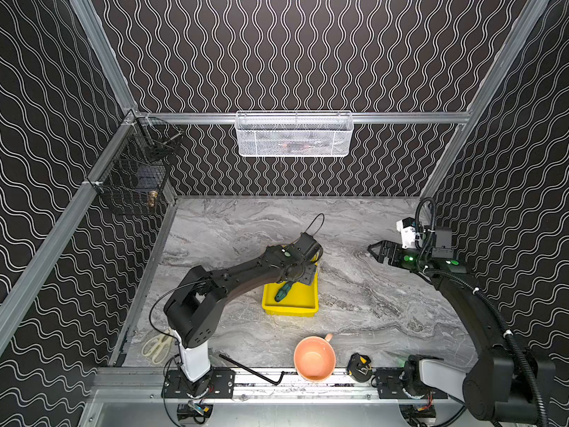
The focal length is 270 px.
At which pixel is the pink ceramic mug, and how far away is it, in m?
(314, 357), 0.802 m
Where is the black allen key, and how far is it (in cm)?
(276, 383), 76.3 cm
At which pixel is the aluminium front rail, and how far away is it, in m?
(465, 386), 0.467 m
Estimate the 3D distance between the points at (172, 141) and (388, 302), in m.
0.945
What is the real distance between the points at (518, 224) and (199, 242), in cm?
106.5
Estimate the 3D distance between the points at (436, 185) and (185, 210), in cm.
111.7
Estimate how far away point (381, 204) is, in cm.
120.7
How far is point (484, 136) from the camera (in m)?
0.900
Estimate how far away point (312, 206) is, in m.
1.200
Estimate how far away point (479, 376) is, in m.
0.435
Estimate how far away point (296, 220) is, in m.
1.145
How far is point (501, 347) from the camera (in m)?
0.422
